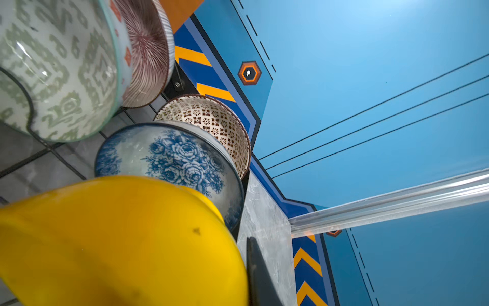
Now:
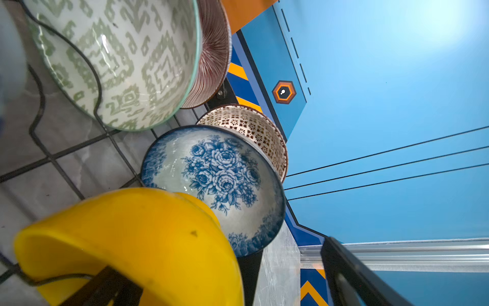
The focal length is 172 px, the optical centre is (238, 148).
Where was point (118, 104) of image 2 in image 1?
[56, 115]
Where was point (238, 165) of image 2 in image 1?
[201, 155]
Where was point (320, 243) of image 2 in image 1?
[308, 212]
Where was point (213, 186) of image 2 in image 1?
[182, 180]
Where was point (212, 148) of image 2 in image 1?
[170, 143]
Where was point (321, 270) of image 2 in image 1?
[311, 236]
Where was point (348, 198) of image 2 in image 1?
[326, 166]
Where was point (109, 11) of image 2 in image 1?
[22, 14]
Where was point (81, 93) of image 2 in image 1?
[10, 110]
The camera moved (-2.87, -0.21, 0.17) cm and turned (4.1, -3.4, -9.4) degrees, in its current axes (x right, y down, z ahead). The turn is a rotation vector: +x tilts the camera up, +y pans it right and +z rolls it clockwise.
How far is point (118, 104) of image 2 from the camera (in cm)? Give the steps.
Match in image 1: (56, 115)
Lens distortion: small
Without the rotation = (56, 115) rotated by (-4.1, 3.4, 9.4) degrees = (85, 103)
Shift in x = 85 − 118 = -33 px
Pixels from centre = 85 − 238 = -153 px
Depth = (focal length × move right − pixels from centre × move ahead) / shift = (172 × (-2.87) − (-153) × 0.17) / (-33) = (-493.64 − (-26.01)) / (-33) = -467.63 / (-33) = 14.2 cm
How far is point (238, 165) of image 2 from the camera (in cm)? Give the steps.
Match in image 1: (201, 155)
Lens distortion: small
Without the rotation = (201, 155) rotated by (-4.1, 3.4, 9.4) degrees = (210, 162)
Shift in x = 210 − 238 = -28 px
Pixels from centre = 210 − 238 = -28 px
Depth = (focal length × move right − pixels from centre × move ahead) / shift = (172 × (-2.87) − (-28) × 0.17) / (-28) = (-493.64 − (-4.76)) / (-28) = -488.88 / (-28) = 17.5 cm
